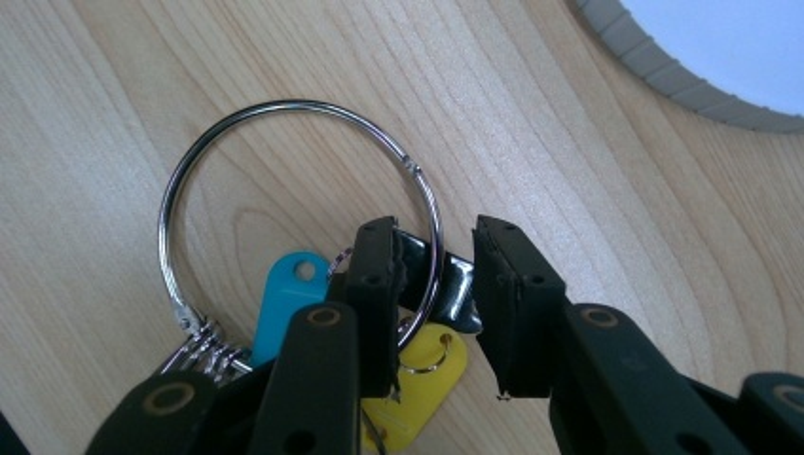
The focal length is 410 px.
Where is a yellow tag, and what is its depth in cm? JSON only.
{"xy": [433, 355], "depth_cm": 12.6}
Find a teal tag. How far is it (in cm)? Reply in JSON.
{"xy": [296, 275], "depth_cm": 12.9}
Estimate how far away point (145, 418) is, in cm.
5.1
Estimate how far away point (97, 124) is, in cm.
12.7
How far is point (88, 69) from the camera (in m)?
0.127
